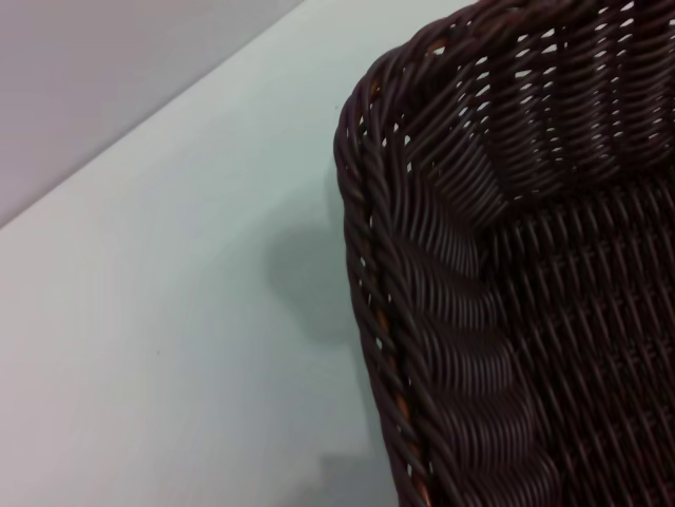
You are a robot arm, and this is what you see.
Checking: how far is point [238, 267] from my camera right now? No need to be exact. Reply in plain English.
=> It's roughly 34cm from the lens.
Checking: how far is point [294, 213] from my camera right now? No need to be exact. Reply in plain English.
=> It's roughly 34cm from the lens.
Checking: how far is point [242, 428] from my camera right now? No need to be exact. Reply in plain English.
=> It's roughly 32cm from the lens.
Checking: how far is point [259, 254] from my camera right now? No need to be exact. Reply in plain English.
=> It's roughly 34cm from the lens.
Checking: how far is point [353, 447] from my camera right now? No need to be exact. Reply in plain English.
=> It's roughly 31cm from the lens.
